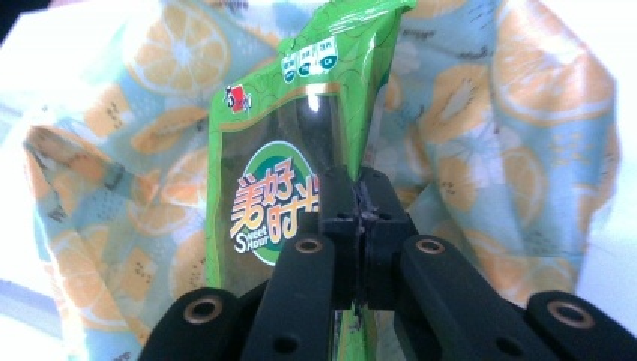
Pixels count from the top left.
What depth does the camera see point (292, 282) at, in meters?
Relative to the camera, point (292, 282) sits at a depth of 0.061 meters.
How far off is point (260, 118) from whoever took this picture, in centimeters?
The depth of point (260, 118) is 15.4 centimeters.
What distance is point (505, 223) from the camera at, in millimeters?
Point (505, 223) is at a depth of 126 millimeters.
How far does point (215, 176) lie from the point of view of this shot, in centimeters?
Point (215, 176) is at a depth of 17.7 centimeters.
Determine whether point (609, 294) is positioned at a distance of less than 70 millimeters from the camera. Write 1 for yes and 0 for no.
0
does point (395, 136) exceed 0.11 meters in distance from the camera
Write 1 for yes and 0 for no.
1
